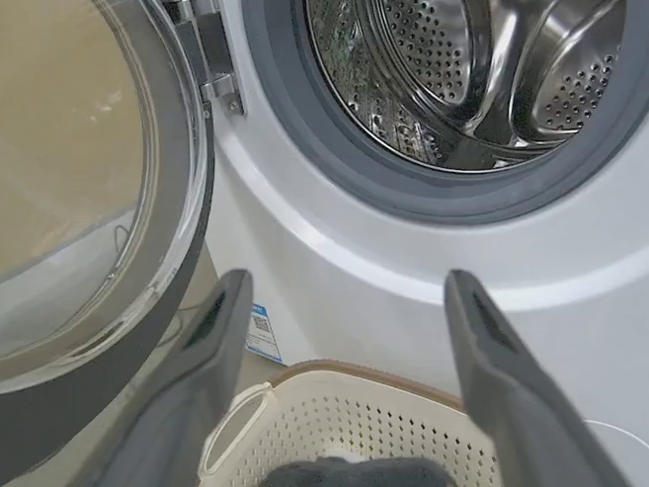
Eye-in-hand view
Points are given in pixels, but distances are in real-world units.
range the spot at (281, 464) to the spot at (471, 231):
13 inches.
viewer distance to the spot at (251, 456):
20 inches.
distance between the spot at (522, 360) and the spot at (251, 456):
19 inches.
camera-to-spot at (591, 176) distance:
14 inches.
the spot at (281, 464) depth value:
22 inches.
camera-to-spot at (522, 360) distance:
3 inches.
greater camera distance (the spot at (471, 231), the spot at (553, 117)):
The spot at (553, 117).
